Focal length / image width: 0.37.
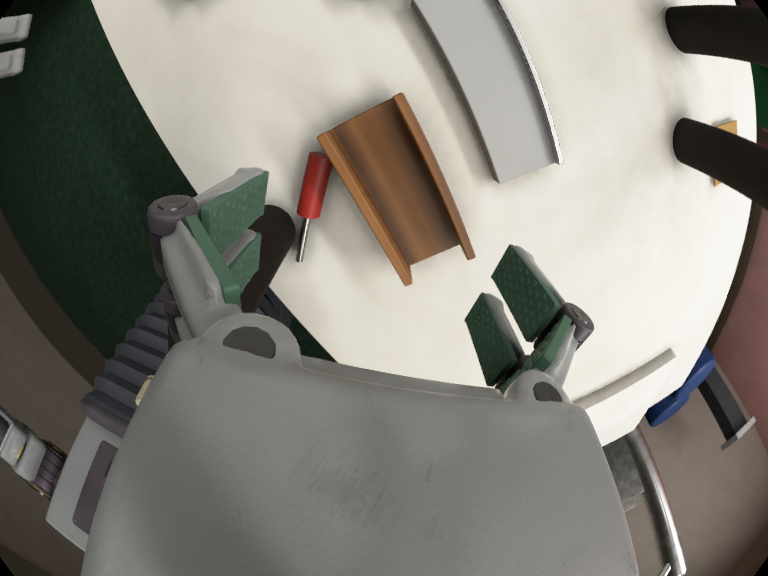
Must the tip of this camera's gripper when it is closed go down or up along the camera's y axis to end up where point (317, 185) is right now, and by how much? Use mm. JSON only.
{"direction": "up", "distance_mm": 91}

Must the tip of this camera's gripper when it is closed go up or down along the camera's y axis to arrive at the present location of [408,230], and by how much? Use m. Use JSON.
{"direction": "up", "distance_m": 0.049}

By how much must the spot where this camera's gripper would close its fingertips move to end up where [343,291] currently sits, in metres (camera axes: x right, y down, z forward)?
(-0.055, 0.020, 0.261)

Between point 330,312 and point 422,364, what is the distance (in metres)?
0.191

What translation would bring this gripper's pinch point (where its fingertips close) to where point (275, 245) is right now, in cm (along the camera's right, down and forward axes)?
(-10.8, -2.7, 14.0)

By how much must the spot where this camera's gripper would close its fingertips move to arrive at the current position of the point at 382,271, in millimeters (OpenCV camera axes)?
(0, -6, 242)

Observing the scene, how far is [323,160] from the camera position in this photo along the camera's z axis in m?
0.260

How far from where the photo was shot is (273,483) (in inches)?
0.90

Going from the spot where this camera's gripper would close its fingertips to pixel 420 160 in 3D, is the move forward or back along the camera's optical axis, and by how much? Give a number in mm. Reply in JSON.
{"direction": "forward", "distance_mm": 135}

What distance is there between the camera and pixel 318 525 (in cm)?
2.1

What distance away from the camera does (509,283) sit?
0.386 ft

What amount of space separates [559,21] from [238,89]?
0.371 m

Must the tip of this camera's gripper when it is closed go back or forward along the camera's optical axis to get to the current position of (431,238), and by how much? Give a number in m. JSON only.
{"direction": "forward", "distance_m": 0.187}

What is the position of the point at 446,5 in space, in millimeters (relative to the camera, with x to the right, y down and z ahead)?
(59, -266, 166)

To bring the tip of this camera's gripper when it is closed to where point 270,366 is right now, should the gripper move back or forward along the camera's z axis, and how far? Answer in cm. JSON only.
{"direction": "back", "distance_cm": 9.3}

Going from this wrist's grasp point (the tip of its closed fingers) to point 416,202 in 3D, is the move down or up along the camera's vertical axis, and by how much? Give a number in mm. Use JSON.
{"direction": "up", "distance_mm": 76}

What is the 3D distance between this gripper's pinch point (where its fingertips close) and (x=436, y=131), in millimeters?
212

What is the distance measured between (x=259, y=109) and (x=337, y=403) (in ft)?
1.065

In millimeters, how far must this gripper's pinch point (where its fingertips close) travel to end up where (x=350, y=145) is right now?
181

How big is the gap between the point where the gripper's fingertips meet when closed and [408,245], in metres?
0.198
